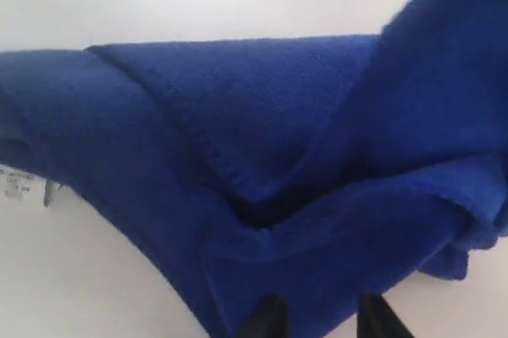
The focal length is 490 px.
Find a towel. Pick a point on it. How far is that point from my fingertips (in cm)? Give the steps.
Where the fingertips would meet: pixel (322, 330), depth ≈ 12.0 cm
Towel: pixel (298, 163), depth ≈ 18.1 cm
Ahead = object depth − fingertip depth = 18.1 − 12.0 = 6.1 cm
Right of the fingertips ≈ -0.8 cm
Down from the fingertips ≈ -4.6 cm
Straight-line distance = √(ahead² + right² + down²) = √(6.1² + (-0.8)² + (-4.6)²) = 7.7 cm
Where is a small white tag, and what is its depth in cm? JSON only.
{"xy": [25, 188], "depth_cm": 19.8}
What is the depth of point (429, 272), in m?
0.22
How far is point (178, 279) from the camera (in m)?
0.19
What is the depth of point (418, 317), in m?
0.22
